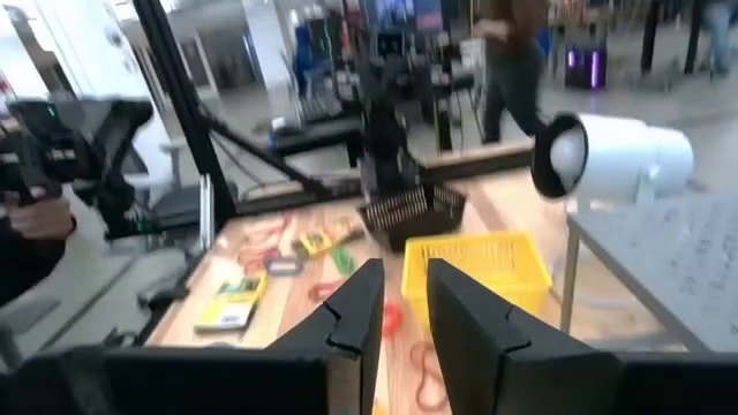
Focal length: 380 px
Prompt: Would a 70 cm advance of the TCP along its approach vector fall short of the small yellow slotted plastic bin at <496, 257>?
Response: No.

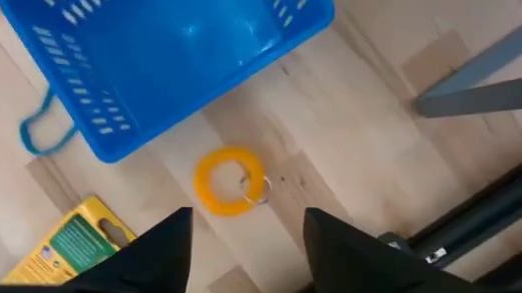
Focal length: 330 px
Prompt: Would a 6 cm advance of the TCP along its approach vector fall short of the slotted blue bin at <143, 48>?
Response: Yes.

